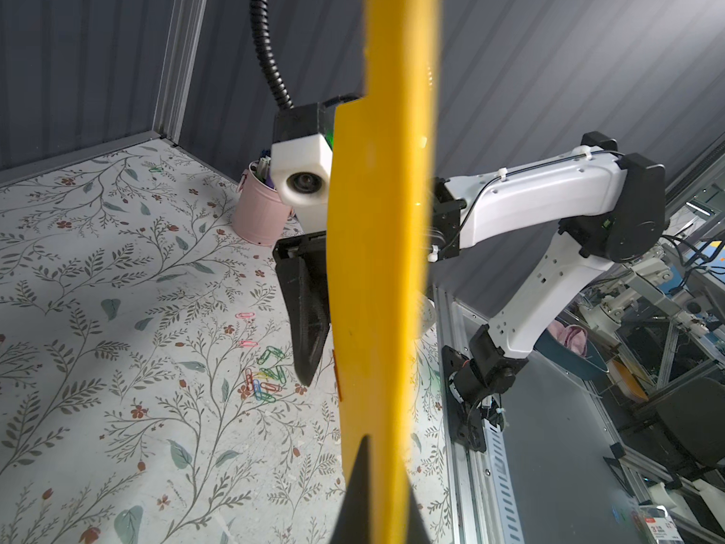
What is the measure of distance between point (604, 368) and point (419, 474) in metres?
0.784

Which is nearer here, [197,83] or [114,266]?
[114,266]

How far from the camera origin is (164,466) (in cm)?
31.8

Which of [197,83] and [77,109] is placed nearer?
[77,109]

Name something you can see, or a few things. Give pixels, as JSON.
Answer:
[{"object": "yellow sheet", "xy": [379, 281]}]

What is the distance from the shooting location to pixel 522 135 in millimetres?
646

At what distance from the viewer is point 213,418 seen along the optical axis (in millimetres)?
370

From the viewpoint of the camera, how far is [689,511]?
0.721m

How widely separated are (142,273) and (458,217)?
424mm

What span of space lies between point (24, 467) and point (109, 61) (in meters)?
0.561

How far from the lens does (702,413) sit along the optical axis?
195.0 cm

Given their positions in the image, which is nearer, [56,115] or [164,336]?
[164,336]

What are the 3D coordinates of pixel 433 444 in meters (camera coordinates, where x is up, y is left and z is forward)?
(-0.252, -0.112, 0.496)

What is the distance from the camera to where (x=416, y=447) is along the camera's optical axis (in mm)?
477

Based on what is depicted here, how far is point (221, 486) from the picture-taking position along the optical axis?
329 mm

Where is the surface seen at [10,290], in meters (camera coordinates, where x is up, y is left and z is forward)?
(-0.018, 0.377, 0.359)

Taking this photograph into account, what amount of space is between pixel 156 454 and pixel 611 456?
0.907m

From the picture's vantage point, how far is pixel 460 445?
52.2 cm
